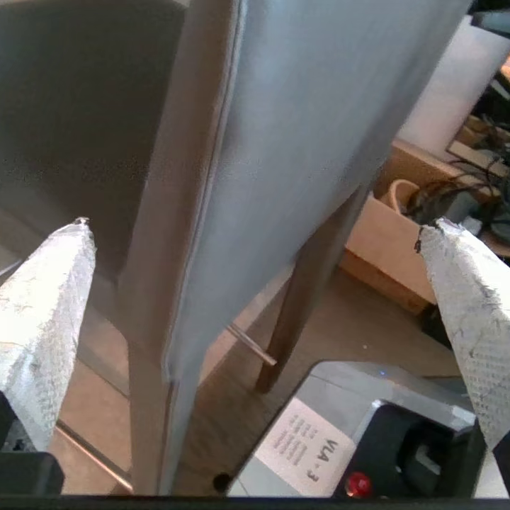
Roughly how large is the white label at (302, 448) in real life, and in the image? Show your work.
Physical span: about 9.9 cm
Edges: (273, 426), (340, 477)
Span in pixels = sqrt((340 - 273)^2 + (477 - 426)^2) = 84 px
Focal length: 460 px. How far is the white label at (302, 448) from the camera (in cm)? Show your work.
Distance = focal length * physical span / span in pixels = 460 * 9.9 / 84 = 54.2 cm
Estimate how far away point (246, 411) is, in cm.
85.1
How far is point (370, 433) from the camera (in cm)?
59.4
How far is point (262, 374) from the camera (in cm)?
80.5
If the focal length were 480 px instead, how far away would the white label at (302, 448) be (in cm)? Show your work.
Distance = focal length * physical span / span in pixels = 480 * 9.9 / 84 = 56.6 cm
